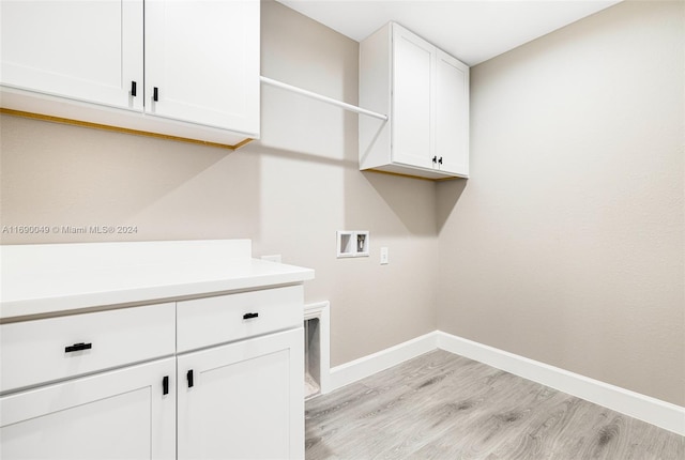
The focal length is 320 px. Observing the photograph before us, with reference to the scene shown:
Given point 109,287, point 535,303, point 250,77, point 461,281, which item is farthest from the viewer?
point 461,281

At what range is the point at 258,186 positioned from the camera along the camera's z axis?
1754 mm

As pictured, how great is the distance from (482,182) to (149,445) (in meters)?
2.45

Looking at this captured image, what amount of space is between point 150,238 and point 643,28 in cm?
274

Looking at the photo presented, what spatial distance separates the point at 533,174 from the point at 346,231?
4.38 feet

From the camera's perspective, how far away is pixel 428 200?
8.85 feet

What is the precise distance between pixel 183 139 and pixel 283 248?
2.45ft

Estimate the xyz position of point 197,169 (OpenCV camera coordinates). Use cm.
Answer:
(-70, -29, 155)

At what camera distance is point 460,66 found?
7.99ft

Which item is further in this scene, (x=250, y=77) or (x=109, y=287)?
(x=250, y=77)

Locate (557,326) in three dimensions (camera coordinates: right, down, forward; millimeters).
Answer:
(1392, 628, 2098)

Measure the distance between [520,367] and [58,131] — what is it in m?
2.86

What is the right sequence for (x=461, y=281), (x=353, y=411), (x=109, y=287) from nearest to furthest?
(x=109, y=287) → (x=353, y=411) → (x=461, y=281)

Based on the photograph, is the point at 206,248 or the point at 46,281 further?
the point at 206,248

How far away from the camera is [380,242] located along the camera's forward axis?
7.69 ft

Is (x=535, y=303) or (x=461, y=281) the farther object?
(x=461, y=281)

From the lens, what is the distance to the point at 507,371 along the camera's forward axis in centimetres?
231

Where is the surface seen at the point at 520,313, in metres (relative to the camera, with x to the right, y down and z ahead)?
(1.25, 0.59, 2.28)

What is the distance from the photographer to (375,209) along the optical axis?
230 cm

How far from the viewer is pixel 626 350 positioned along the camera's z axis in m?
1.82

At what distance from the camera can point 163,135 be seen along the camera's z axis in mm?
1435

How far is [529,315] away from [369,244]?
1200mm

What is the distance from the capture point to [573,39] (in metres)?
2.01
